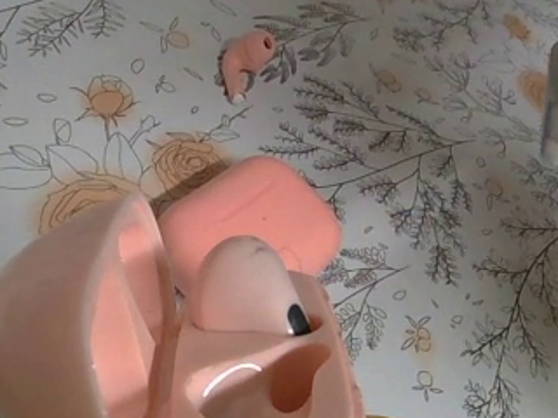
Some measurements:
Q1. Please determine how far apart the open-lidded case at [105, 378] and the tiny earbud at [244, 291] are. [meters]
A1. 0.03 meters

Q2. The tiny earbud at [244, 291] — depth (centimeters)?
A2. 8 centimeters

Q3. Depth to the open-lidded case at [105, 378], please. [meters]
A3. 0.06 meters

